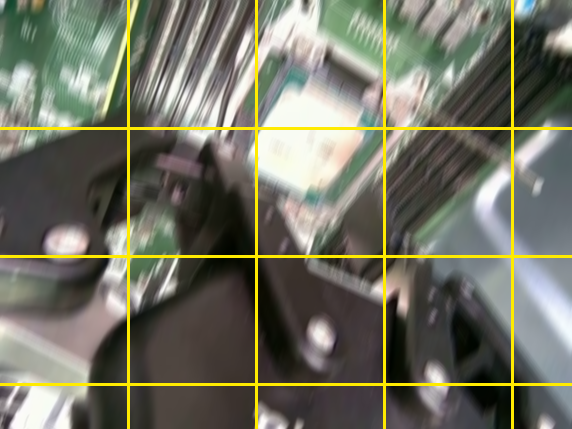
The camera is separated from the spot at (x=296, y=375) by 61 mm.
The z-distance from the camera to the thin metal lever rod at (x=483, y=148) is 115 mm.
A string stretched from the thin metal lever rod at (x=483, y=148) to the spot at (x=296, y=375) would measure 96 mm.
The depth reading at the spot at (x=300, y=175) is 169 mm.
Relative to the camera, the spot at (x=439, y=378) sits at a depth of 72 mm.
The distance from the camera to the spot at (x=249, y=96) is 154 mm.
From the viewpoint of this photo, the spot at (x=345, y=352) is 66 mm away.
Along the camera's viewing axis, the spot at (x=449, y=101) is 155 mm out.
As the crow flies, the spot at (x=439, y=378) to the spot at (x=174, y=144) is 90 mm.
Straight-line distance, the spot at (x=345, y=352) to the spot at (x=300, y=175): 112 mm.
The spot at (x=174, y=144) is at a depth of 105 mm.
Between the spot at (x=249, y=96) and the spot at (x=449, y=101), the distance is 87 mm.
